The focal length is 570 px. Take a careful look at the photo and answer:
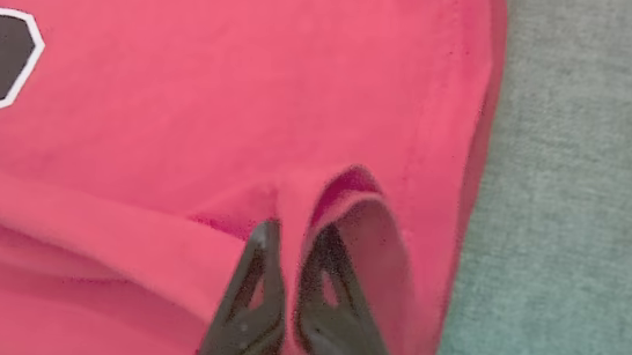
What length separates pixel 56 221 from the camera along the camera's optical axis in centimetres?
14.2

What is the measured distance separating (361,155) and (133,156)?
0.064 metres

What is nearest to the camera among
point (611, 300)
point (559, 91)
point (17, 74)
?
point (611, 300)

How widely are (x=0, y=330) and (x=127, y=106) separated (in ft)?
0.234

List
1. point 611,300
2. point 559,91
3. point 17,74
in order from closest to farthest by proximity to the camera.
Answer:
point 611,300, point 559,91, point 17,74

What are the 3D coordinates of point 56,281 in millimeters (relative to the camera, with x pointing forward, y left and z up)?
(152, 71, -28)

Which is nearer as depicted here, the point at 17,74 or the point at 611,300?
the point at 611,300

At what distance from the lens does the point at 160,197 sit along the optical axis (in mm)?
153

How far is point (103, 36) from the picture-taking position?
0.180 m

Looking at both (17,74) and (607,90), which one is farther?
(17,74)

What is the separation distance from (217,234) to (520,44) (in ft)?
0.314

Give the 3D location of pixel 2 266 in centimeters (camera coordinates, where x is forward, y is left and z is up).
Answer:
(15.5, 8.8, -2.5)

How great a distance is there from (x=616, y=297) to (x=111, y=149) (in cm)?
13.4

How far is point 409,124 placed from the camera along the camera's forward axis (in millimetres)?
150

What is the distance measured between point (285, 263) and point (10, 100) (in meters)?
0.129

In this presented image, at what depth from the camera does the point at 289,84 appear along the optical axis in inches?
6.38

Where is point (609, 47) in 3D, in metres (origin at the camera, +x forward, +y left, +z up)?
(0.154, -0.077, 0.034)

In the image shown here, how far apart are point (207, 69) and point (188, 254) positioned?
0.205 ft

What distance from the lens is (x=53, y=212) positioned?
0.144 m

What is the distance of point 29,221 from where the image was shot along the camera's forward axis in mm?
144

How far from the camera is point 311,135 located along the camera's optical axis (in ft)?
0.504

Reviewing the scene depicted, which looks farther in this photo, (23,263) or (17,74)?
(17,74)

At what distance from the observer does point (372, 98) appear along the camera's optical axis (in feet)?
0.511
